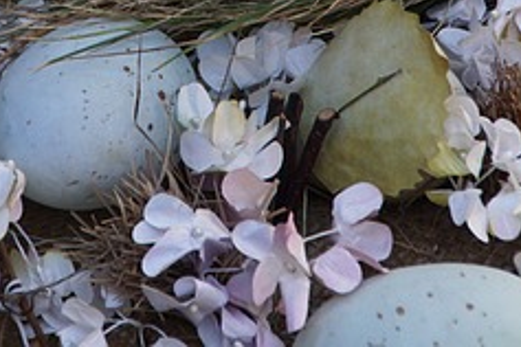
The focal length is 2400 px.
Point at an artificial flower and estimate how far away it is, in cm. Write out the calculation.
Location: (275, 266)
Edge pixels: (258, 222), (302, 326)
Size in pixels = √((302 - 258)² + (326 - 222)²) = 113 px
True size ≈ 2.5 cm
Depth = focal length × true size / size in pixels = 2400 × 2.5 / 113 = 53.1 cm
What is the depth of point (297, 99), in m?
0.548
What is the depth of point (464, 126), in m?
0.536
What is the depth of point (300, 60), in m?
0.566
